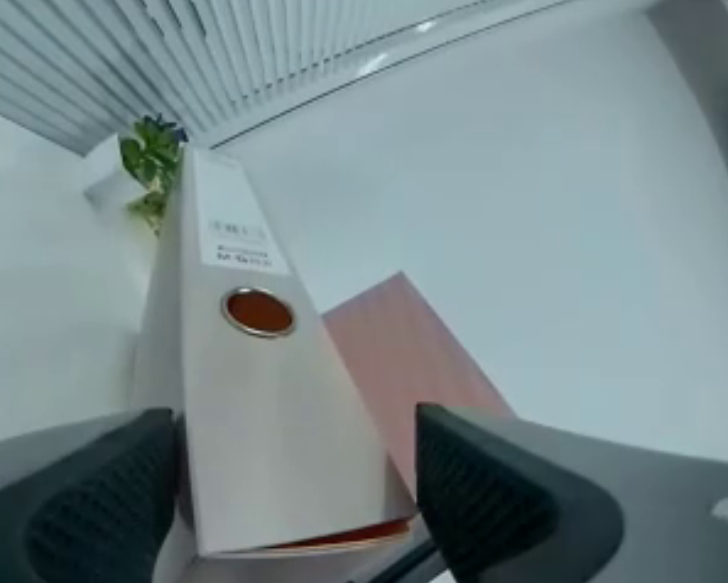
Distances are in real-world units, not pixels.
Please determine how far apart the point at <50, 15> and the point at <202, 473> are. Tell me briefly.
Answer:
roughly 389mm
How far off is the point at <202, 473> from whoever took this picture? Tell me briefly.
Answer:
About 80mm from the camera.
How far away does the point at <47, 30> sit from the point where this was shot? Answer in a sentence.
Answer:
I'd estimate 209mm.
Distance of the point at <310, 427> from the lens? Answer in a sentence.
Answer:
Its depth is about 103mm.
Find which of the point at <50, 15> and the point at <163, 104> lies farther from the camera. Answer in a sentence.
Answer:
The point at <163, 104> is more distant.
From the camera, how far is the point at <390, 412>? Answer in a sentence.
Answer:
It's 360mm away.
Say how far the point at <390, 412> is from the point at <47, 30>. Tell me briefly.
Answer:
About 495mm.
How far away from the viewer does the point at <131, 268> sit? Tell me briefly.
Answer:
Depth: 428mm.
